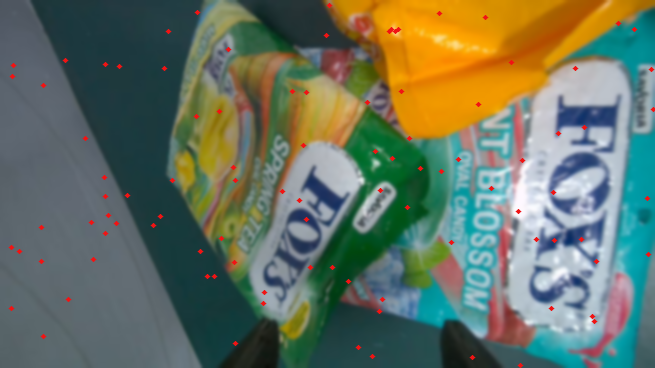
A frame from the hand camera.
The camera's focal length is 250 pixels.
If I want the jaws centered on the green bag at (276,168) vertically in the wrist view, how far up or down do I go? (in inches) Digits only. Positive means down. -1.7
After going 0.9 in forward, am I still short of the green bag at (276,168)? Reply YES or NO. YES
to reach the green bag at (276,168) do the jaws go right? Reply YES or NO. NO
